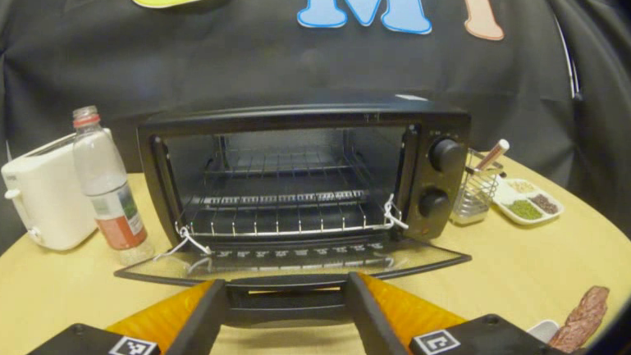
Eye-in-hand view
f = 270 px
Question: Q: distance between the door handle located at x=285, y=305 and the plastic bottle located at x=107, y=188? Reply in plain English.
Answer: ~0.239 m

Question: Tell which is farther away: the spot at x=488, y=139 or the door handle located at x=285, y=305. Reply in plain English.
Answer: The spot at x=488, y=139 is the more distant one.

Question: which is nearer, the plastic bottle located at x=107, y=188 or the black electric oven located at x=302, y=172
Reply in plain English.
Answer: The plastic bottle is closest.

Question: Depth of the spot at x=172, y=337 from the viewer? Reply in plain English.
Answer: The camera is 0.073 m from the spot at x=172, y=337.

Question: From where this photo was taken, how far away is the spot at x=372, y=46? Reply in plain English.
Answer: The camera is 0.534 m from the spot at x=372, y=46.

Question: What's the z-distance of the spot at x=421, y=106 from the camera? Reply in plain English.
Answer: It's about 0.260 m away.

